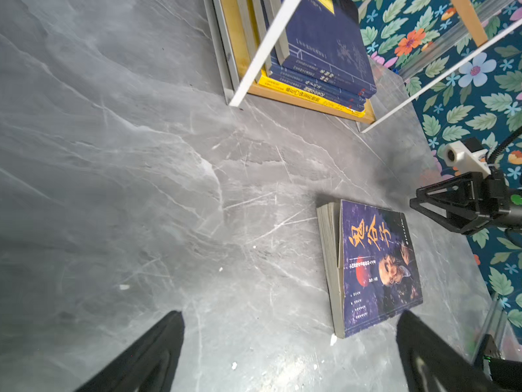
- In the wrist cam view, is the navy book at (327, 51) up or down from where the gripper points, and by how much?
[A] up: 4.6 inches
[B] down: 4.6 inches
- [A] up: 4.6 inches
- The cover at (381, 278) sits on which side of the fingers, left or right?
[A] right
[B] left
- [A] right
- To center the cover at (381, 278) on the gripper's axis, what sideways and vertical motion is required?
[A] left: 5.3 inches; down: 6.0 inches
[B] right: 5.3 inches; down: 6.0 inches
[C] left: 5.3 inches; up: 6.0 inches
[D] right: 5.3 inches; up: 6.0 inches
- [B] right: 5.3 inches; down: 6.0 inches
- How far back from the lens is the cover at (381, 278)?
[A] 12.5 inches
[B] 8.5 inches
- [A] 12.5 inches
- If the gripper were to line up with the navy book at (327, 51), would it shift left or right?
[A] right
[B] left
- [A] right
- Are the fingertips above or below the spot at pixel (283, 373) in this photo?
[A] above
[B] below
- [A] above
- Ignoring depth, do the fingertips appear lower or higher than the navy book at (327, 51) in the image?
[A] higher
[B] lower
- [B] lower
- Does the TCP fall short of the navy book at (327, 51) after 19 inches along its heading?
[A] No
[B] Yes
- [A] No
